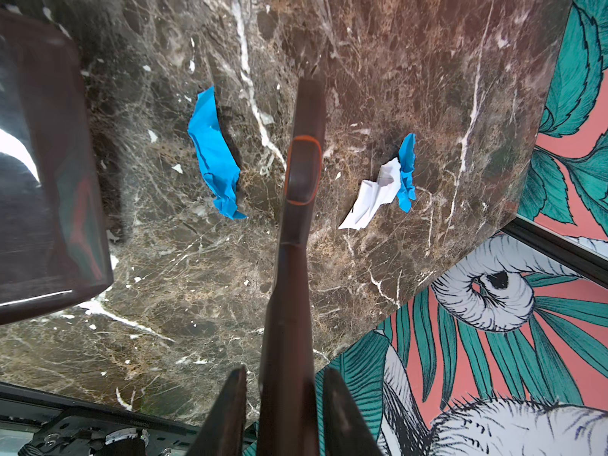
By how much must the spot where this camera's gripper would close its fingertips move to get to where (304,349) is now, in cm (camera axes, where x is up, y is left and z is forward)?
(1.2, -1.0, 0.1)

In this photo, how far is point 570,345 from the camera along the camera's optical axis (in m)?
0.47

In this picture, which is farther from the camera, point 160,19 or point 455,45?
point 455,45

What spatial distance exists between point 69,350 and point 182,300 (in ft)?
0.38

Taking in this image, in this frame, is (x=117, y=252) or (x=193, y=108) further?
(x=117, y=252)

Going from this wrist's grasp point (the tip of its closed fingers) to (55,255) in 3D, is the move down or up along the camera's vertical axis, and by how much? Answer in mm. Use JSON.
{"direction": "up", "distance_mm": 37}

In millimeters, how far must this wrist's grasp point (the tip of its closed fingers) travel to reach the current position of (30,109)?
175

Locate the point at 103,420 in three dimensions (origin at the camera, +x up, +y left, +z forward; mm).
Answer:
(-224, 250, 289)

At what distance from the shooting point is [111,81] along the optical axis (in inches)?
6.23

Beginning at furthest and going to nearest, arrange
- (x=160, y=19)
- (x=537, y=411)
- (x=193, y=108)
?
(x=537, y=411)
(x=193, y=108)
(x=160, y=19)

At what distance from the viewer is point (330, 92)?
236mm

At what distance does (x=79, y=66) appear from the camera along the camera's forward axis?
0.458 ft

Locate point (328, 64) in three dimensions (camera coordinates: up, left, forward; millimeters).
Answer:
(129, -19, 223)

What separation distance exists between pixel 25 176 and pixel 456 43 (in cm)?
36.8

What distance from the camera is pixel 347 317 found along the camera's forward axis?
458 mm

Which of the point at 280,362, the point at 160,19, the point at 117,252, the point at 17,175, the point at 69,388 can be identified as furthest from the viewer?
the point at 69,388

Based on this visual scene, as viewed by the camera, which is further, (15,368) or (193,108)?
(15,368)

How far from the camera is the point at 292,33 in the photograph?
19.8cm

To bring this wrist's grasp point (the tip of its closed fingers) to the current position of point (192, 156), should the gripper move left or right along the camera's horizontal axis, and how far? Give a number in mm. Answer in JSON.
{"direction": "left", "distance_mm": 83}

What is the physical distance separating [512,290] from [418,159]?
0.41m

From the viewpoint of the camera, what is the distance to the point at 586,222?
505 mm

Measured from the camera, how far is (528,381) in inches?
18.16

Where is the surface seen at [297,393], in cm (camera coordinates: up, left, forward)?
(-4.9, 0.2, 7.9)

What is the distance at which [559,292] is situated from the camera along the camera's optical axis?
52.6 cm

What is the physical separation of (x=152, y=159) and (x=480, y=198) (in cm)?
48.9

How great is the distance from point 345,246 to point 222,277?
0.17 m

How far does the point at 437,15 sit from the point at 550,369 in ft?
1.78
